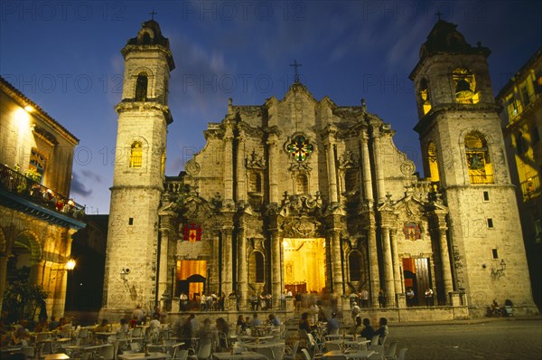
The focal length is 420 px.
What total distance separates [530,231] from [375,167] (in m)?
14.4

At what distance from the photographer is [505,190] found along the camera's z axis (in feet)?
90.8

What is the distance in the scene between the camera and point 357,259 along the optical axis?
28281mm

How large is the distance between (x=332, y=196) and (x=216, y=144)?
9081 mm

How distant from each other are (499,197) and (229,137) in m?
18.4

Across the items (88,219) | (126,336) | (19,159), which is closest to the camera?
(126,336)

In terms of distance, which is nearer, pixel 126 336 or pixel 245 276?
pixel 126 336

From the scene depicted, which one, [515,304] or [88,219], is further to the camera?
[88,219]

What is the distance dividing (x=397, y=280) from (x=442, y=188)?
7.00 m

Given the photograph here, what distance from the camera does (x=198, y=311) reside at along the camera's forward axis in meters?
23.7

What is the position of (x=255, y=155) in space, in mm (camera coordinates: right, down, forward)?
(-1130, -1776, 30125)

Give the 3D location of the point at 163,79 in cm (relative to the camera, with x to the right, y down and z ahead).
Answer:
(-752, -702, 2936)

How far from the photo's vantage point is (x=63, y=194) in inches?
1049

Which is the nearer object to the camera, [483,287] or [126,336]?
[126,336]

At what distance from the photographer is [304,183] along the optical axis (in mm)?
30438

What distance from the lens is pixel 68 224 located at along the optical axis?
23.5 m

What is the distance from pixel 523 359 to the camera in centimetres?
1158

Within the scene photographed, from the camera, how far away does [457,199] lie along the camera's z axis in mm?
27547

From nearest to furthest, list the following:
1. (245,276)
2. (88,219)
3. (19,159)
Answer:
(19,159)
(245,276)
(88,219)

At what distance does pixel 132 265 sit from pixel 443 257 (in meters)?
19.3

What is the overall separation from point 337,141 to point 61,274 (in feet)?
65.2

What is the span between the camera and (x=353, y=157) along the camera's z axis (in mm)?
30219

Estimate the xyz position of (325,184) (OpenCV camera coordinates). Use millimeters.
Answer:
(3923, 292, 30250)
